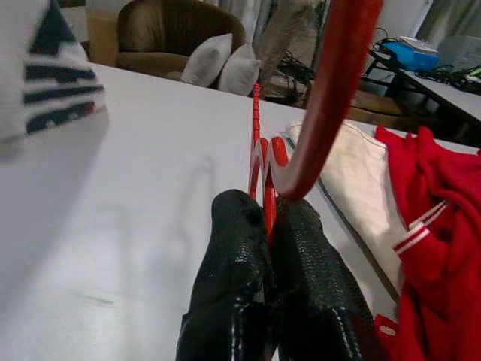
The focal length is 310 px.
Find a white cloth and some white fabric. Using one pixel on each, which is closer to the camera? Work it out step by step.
White cloth: pixel (355, 176), depth ≈ 35.2 cm
White fabric: pixel (207, 59), depth ≈ 115.8 cm
Compare the depths: 35.2 < 115.8
Closer to the camera: white cloth
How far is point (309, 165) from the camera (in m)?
0.06
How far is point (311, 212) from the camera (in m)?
0.08
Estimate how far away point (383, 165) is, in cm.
39.7
